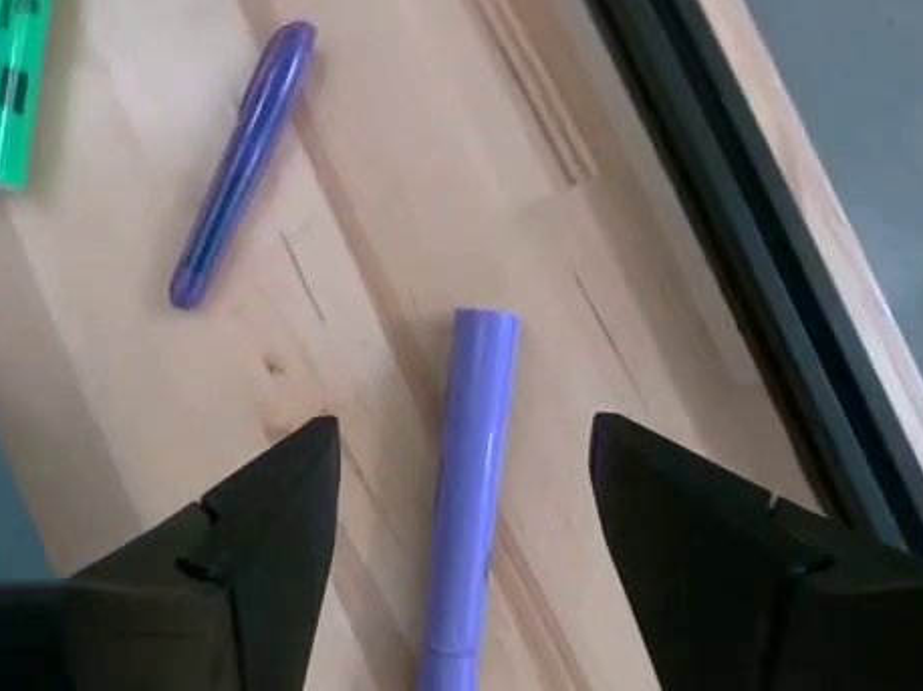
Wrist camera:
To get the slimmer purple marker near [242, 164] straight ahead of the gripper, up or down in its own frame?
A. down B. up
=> B. up
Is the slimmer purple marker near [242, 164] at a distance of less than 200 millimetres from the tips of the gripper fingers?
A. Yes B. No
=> A. Yes
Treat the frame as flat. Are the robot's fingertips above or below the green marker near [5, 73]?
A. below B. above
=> A. below
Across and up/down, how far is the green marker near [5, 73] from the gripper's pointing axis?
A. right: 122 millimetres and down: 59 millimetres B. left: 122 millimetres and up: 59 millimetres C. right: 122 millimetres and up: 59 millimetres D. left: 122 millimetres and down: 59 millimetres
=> B. left: 122 millimetres and up: 59 millimetres
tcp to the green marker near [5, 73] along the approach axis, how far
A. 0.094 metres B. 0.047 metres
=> A. 0.094 metres
